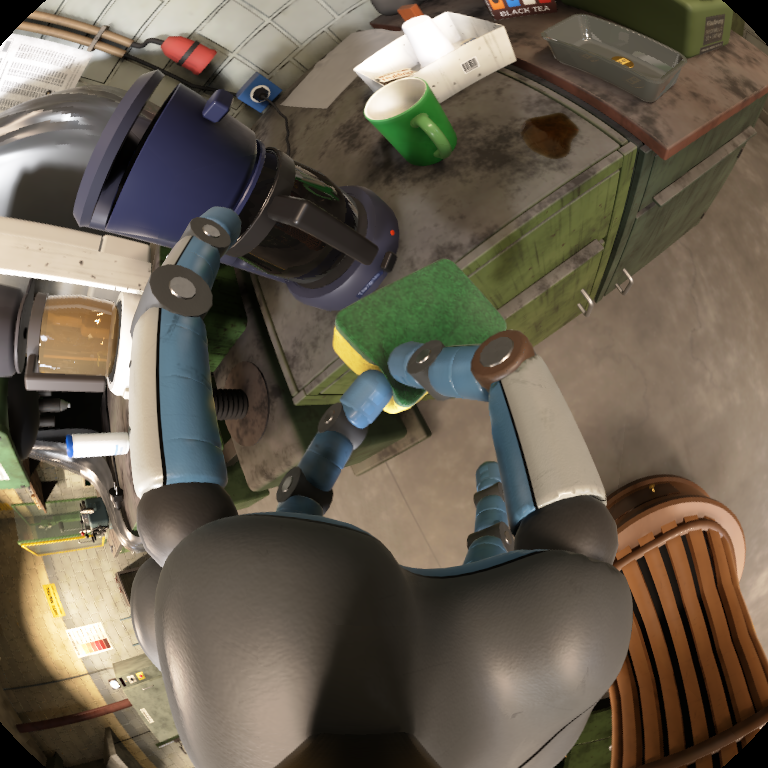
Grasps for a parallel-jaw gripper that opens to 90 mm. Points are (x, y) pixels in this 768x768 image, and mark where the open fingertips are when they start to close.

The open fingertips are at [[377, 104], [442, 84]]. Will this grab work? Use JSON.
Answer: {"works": false, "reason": "slips"}

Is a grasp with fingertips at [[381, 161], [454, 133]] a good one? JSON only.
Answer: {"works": false, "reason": "off_balance"}

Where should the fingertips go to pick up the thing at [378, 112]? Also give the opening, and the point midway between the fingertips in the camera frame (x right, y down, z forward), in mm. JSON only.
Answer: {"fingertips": [[374, 133], [445, 106]], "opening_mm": 90, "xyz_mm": [28, -297, 256]}

